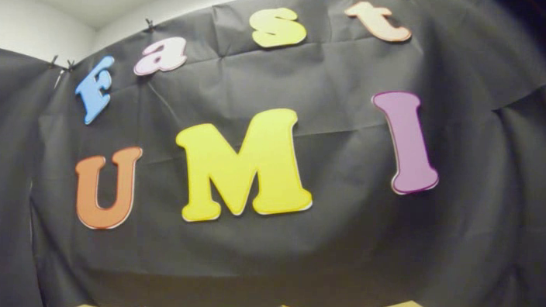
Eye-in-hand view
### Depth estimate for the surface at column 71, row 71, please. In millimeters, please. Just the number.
1010

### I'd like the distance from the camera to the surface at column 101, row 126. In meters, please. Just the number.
0.795

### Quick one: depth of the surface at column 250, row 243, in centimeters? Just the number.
57.6

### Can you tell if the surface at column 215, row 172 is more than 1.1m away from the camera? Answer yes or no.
no

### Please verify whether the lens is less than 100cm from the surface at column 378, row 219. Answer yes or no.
yes

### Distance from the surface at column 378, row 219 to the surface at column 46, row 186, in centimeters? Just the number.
119.6

